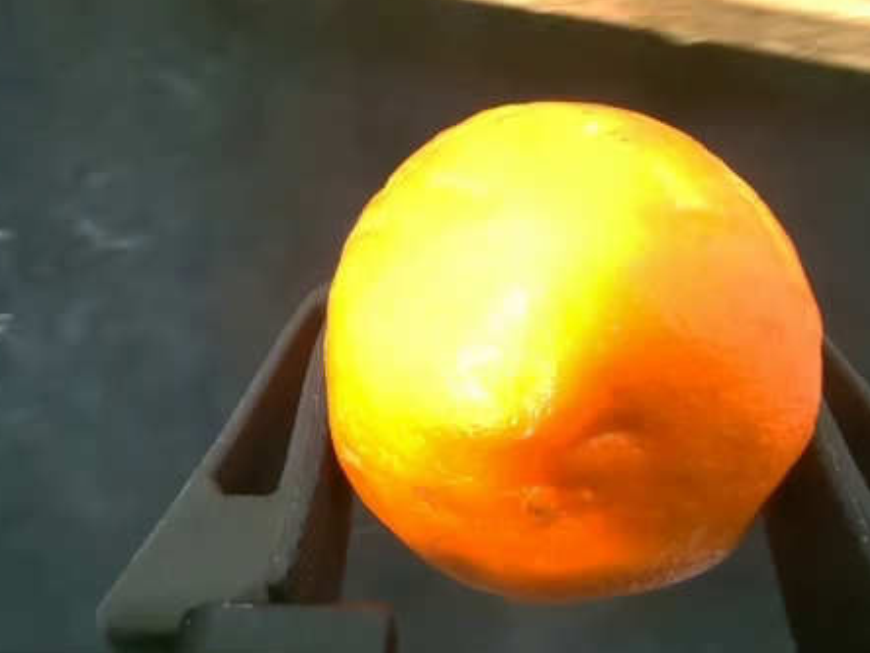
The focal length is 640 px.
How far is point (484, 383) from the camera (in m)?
0.067
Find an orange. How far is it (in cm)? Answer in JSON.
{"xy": [575, 322], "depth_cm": 6.6}
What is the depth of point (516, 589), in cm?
8.2
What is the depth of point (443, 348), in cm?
6.9
